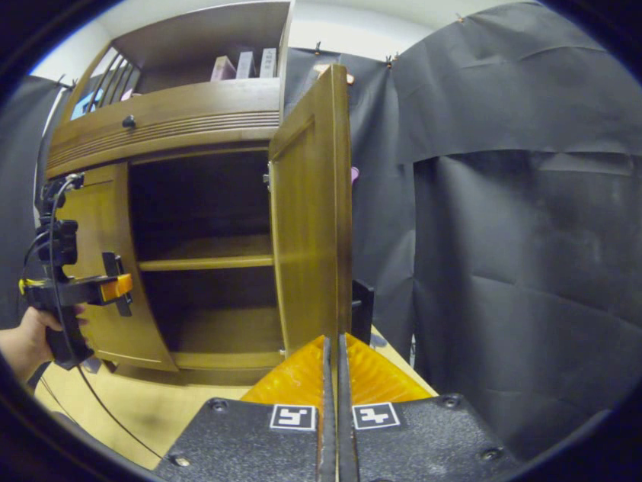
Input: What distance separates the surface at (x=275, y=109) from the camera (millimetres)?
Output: 367
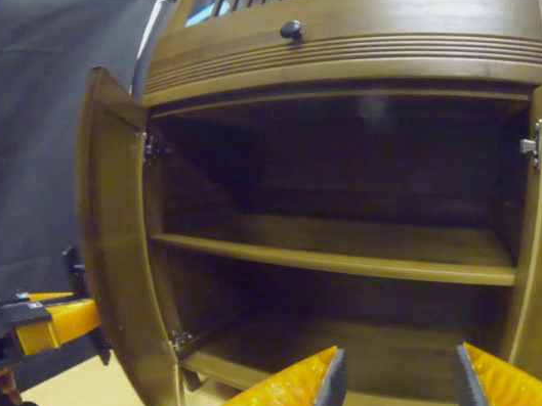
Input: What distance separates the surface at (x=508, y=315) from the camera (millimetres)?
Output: 281
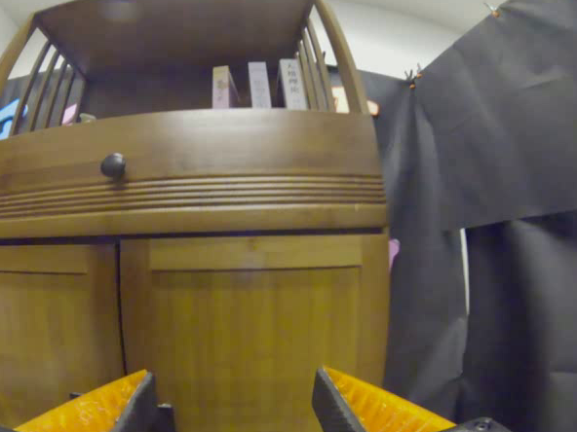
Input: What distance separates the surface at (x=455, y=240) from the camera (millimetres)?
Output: 1026
